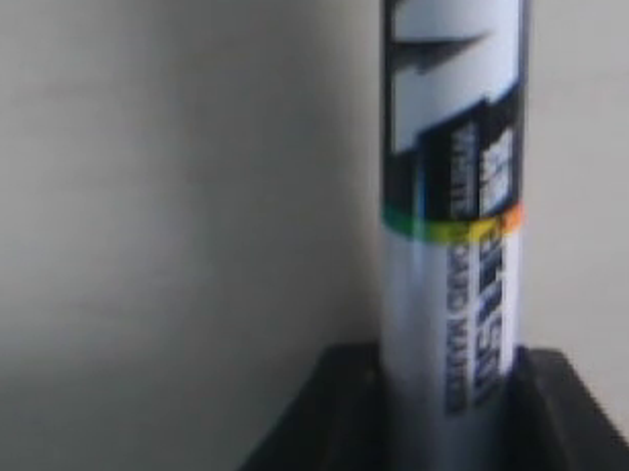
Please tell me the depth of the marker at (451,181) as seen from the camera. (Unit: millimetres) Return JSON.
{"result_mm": 92}
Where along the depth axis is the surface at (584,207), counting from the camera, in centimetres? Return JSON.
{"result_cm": 12.1}
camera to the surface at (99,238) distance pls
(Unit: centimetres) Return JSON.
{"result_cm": 11.5}
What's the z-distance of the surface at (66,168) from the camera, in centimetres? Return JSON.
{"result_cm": 11.1}
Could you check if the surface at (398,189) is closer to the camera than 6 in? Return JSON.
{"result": true}
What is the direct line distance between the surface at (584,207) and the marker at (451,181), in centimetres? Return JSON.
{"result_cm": 3.5}
